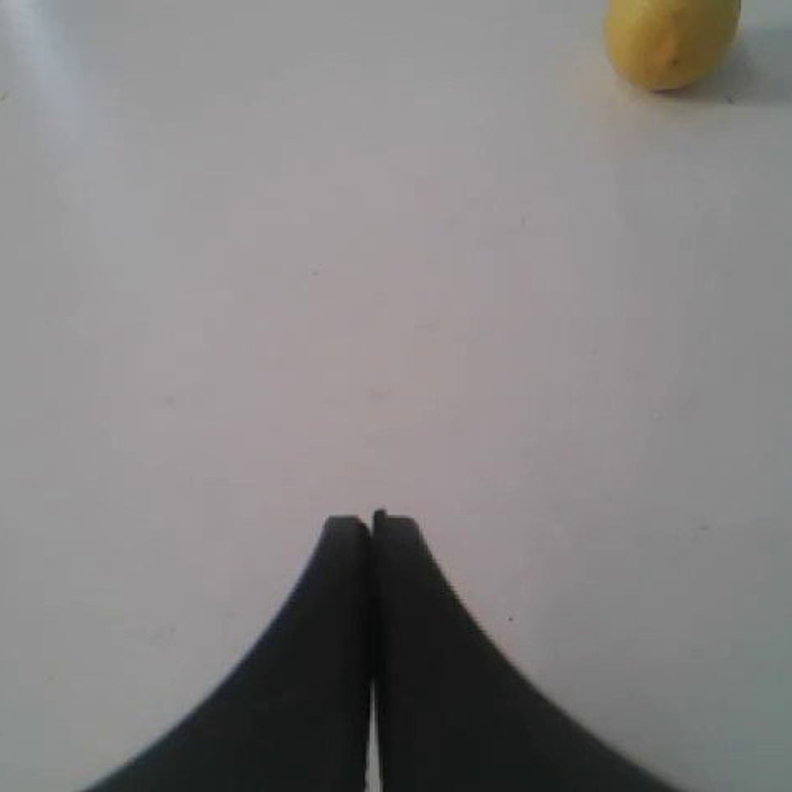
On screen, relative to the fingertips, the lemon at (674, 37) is higher.
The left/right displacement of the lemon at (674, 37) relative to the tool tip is 13 centimeters to the right.
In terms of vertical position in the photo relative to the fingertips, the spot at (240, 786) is further down.
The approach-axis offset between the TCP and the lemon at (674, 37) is 26 centimeters.
